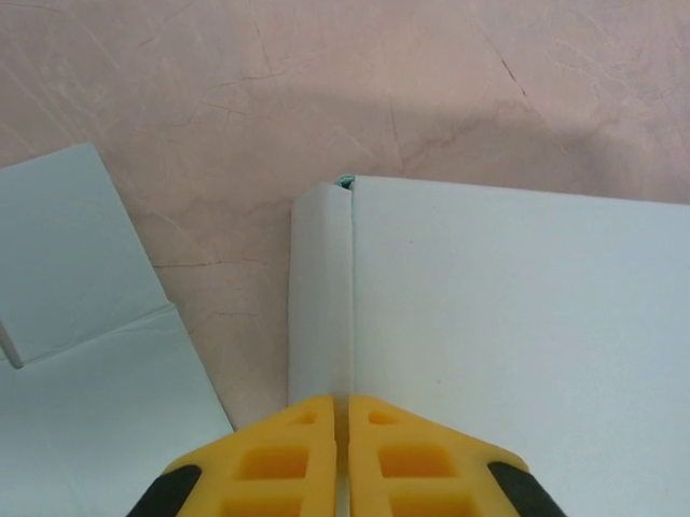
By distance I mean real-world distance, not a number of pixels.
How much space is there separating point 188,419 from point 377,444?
69 mm

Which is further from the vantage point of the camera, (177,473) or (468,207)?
(468,207)

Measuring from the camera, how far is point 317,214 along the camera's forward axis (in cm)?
10.8

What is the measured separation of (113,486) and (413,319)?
89 mm

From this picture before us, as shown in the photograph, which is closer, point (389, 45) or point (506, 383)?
point (506, 383)

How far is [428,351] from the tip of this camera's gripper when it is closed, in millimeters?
30

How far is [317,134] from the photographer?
0.14m

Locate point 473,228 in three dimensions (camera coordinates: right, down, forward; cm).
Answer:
(3.7, -0.8, 11.5)

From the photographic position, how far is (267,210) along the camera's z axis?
12.8 centimetres

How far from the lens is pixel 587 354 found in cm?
12.5

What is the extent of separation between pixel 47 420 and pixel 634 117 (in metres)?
0.26

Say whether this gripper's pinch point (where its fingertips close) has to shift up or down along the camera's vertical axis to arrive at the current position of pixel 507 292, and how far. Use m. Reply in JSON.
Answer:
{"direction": "up", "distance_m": 0.026}

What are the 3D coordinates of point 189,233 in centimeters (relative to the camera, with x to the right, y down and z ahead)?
(-4.2, -0.7, 11.9)

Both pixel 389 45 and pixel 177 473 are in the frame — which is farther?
pixel 389 45

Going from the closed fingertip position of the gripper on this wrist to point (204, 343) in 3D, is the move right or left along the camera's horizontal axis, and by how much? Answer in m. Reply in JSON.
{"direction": "left", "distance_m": 0.039}

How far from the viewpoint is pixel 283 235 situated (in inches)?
5.11

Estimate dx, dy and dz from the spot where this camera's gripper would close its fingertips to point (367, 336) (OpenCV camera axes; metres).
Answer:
(0.006, -0.016, 0.010)

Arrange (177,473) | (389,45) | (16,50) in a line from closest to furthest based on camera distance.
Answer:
(177,473), (16,50), (389,45)

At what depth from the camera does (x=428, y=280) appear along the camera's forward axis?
0.11 metres

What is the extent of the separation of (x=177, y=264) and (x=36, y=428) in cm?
5.2

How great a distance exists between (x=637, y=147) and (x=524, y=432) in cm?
16.3

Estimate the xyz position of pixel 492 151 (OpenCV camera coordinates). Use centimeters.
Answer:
(6.0, -4.2, 16.5)

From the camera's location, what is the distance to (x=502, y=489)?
0.06 metres

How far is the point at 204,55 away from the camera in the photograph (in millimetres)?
121

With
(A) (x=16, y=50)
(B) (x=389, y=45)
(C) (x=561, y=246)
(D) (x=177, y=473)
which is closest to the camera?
(D) (x=177, y=473)

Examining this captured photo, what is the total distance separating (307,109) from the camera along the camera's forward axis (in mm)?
134

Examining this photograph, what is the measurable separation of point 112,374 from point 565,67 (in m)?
0.21
